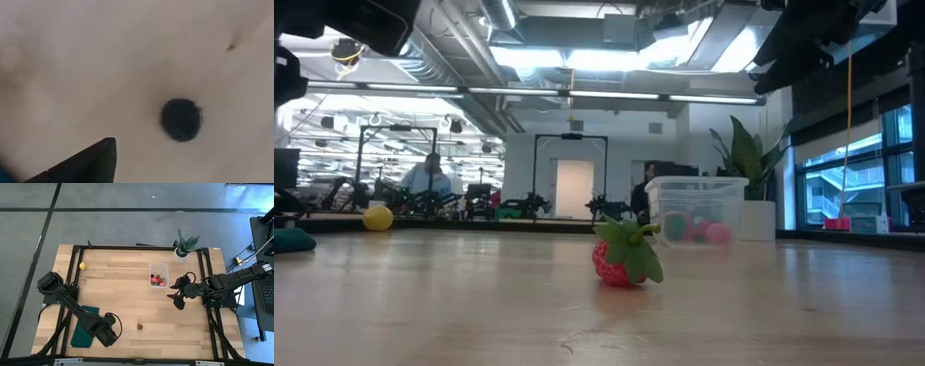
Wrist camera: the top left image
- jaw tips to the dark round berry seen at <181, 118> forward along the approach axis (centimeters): 3.6
